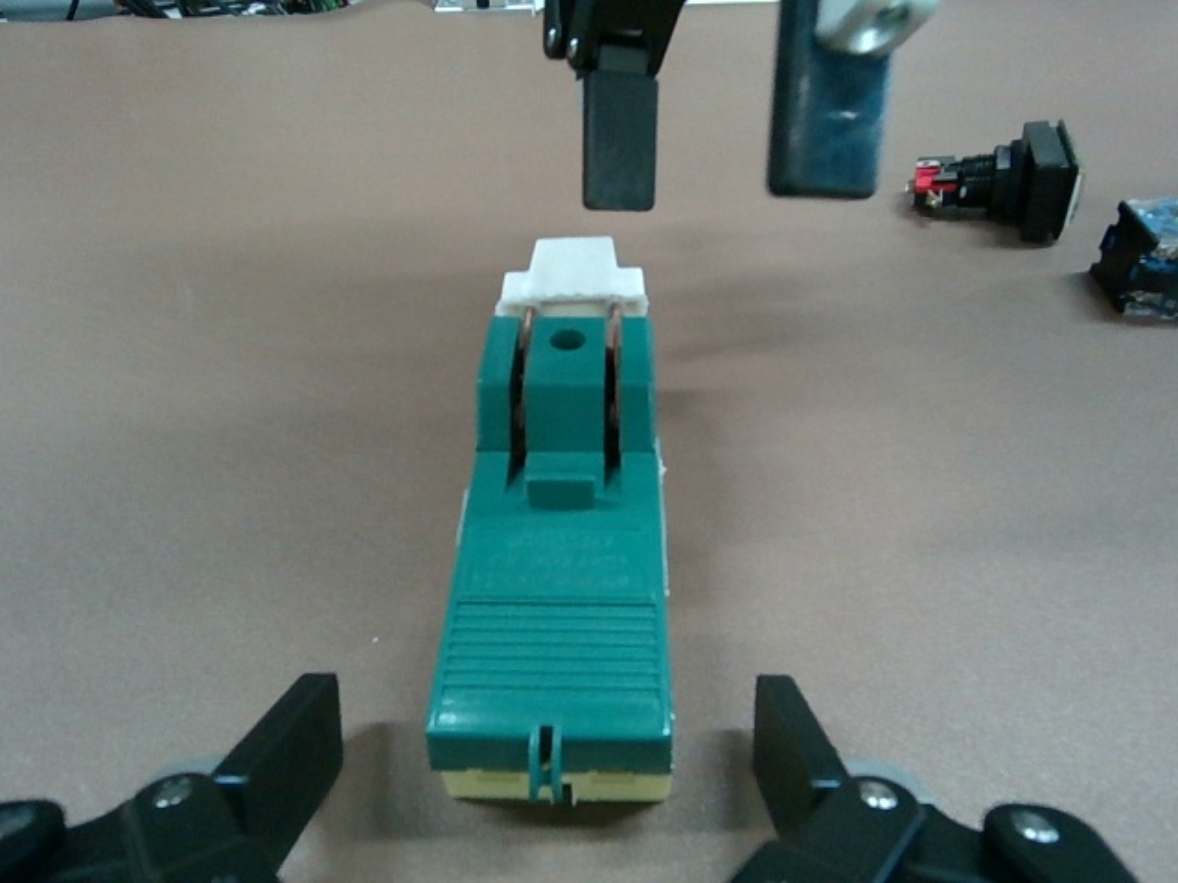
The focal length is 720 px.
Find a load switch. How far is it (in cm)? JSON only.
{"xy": [558, 607], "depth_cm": 13.9}
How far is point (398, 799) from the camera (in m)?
0.14
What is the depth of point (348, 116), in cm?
42.2
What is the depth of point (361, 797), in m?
0.14
